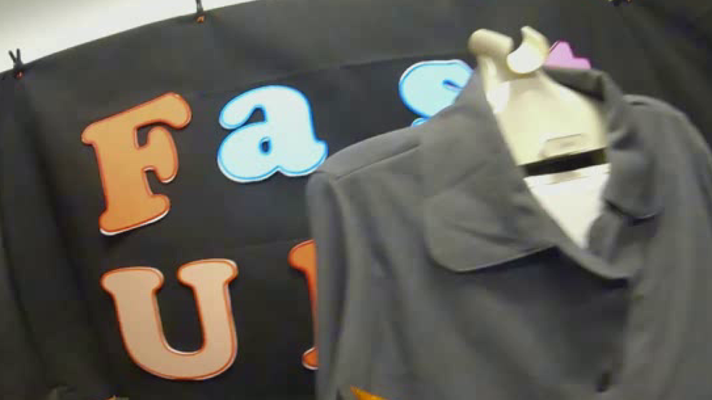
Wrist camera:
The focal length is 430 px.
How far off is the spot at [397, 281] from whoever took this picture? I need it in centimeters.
30.2 centimeters
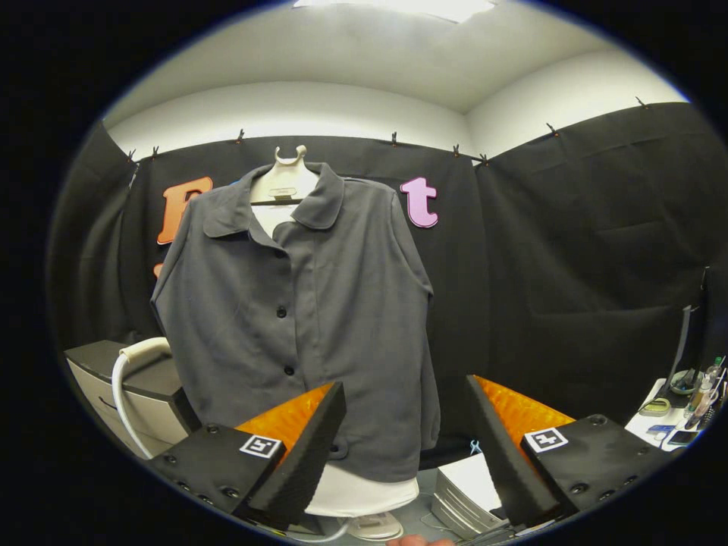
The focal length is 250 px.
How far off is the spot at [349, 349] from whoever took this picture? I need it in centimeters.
34.8 centimeters
